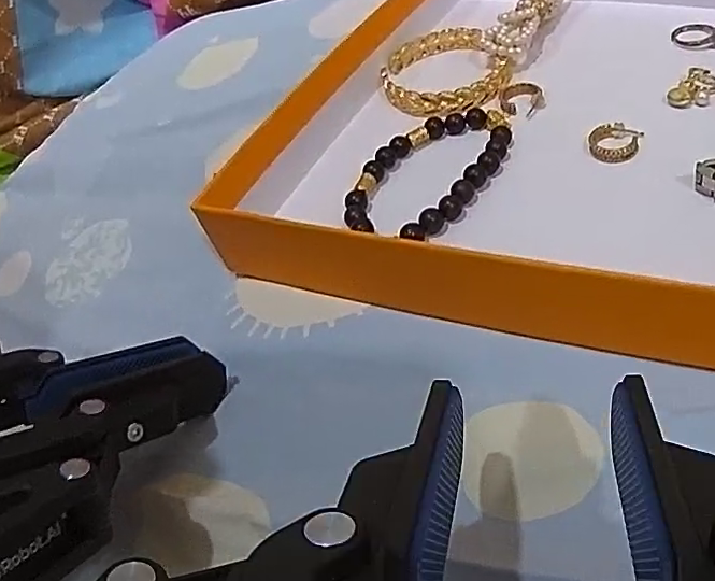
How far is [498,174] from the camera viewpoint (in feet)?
0.742

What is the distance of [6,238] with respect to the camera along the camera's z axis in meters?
0.328

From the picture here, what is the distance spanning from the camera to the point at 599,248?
0.190 metres

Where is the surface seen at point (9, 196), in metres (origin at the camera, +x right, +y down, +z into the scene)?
(-0.215, -0.050, 0.362)

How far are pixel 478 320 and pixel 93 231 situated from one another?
0.654 ft

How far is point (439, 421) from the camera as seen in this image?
11.0 centimetres

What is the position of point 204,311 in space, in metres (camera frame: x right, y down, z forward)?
(-0.054, 0.008, 0.230)

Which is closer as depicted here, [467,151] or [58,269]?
[467,151]

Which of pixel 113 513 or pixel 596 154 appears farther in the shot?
pixel 596 154

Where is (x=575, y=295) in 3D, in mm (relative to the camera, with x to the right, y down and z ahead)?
(51, 1, 152)

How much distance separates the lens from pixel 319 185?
253 mm

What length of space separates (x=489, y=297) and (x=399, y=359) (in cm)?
3.3

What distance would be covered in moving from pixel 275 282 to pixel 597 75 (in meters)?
0.152

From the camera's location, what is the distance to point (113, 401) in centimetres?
16.8

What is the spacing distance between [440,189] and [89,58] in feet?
1.606

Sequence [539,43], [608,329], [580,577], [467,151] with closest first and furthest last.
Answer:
[580,577] < [608,329] < [467,151] < [539,43]

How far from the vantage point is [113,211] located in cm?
30.1

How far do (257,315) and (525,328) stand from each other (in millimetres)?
90

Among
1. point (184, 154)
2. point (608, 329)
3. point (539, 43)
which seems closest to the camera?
point (608, 329)

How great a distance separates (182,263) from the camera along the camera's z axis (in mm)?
254

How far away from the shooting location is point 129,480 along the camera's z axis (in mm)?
193

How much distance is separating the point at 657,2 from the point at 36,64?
1.788 feet

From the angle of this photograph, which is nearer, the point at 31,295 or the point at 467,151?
the point at 467,151
